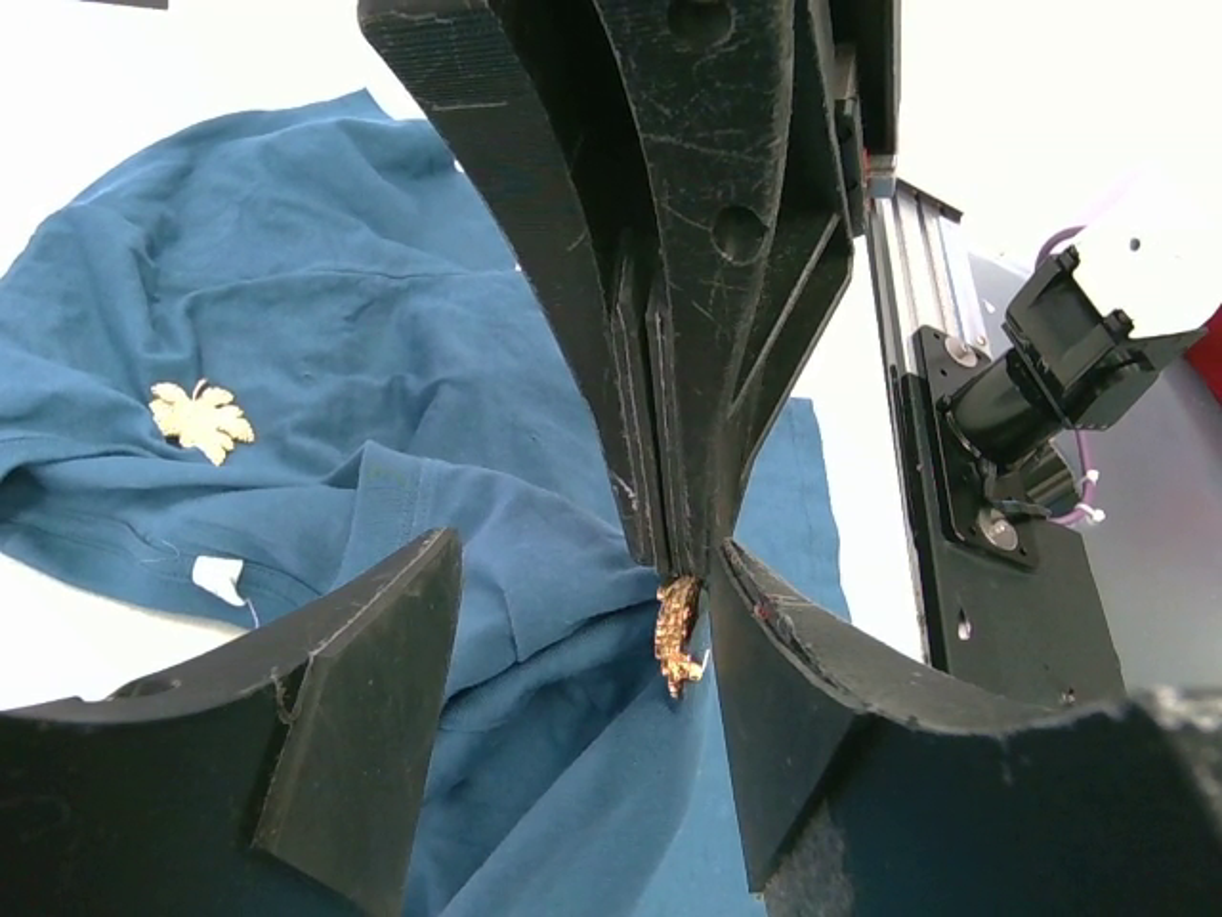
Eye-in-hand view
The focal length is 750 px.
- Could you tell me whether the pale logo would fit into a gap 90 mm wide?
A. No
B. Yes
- B. Yes
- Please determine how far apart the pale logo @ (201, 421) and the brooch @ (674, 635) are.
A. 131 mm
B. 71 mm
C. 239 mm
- C. 239 mm
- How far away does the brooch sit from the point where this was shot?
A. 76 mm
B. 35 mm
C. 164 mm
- C. 164 mm
